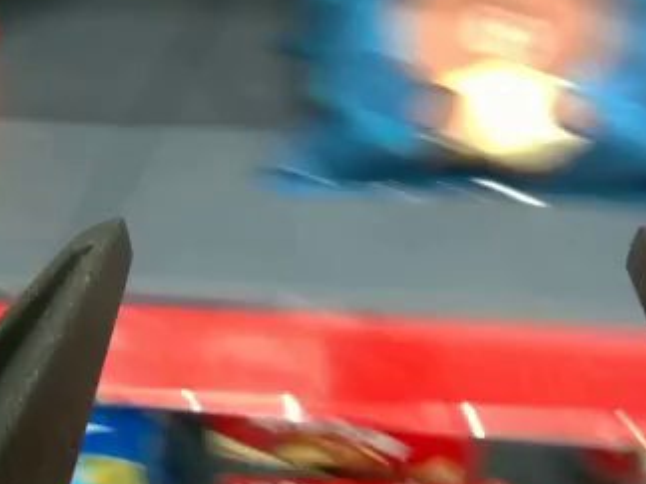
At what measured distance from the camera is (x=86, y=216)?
30.5 centimetres

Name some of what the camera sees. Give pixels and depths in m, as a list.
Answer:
- red lip (361, 363): 0.261 m
- blue bag (503, 66): 0.278 m

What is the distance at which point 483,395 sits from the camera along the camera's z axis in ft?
0.855

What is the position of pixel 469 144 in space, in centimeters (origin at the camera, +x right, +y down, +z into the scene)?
(6.5, -4.3, 28.9)

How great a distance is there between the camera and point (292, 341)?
0.261m

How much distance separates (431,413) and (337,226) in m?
0.092

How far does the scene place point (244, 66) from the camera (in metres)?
0.411

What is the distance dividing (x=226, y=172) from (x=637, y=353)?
20.4cm

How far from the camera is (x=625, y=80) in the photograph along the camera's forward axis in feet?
0.921

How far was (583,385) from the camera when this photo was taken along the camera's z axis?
10.02 inches

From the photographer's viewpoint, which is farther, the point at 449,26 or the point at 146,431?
the point at 146,431

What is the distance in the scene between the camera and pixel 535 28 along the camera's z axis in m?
0.275

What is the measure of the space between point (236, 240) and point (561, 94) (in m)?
0.155

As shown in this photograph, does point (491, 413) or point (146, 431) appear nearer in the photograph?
point (491, 413)

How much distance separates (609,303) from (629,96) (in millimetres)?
94

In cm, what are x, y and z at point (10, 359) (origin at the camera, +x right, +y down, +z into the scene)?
(-4.2, 1.6, 8.7)

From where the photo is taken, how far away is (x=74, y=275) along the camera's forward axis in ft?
0.337

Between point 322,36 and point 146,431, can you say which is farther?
point 146,431
